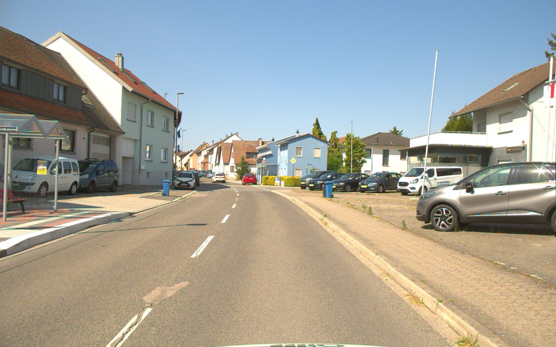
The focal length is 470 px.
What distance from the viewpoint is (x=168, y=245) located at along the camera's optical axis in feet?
32.4

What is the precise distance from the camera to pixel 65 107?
28.0 meters

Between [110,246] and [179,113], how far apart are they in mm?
39747

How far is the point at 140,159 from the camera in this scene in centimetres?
3859

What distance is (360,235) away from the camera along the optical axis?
415 inches

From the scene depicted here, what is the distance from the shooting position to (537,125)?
31.1m

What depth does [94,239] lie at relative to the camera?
1067 centimetres

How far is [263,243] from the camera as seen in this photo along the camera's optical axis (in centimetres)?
1005

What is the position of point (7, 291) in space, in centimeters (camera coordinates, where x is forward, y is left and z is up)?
(606, 356, -150)

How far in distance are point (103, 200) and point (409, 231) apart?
15.7m

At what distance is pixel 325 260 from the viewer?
8201 millimetres

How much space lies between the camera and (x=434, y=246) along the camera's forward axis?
899 centimetres

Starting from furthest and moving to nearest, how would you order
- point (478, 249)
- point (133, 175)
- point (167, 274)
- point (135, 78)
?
point (135, 78) > point (133, 175) > point (478, 249) > point (167, 274)

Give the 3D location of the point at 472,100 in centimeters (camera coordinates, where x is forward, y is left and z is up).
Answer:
(4245, -1721, 608)

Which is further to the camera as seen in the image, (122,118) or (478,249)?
(122,118)

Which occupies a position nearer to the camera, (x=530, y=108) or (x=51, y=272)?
(x=51, y=272)

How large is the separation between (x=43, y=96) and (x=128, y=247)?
19.7 metres

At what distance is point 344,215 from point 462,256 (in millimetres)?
7491

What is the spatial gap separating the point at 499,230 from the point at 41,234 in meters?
10.2

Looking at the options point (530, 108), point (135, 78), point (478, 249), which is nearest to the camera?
point (478, 249)

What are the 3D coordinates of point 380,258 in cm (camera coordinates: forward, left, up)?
(798, -168, -144)

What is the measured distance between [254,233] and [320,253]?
3082 mm

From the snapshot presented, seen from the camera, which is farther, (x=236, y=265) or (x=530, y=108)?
(x=530, y=108)
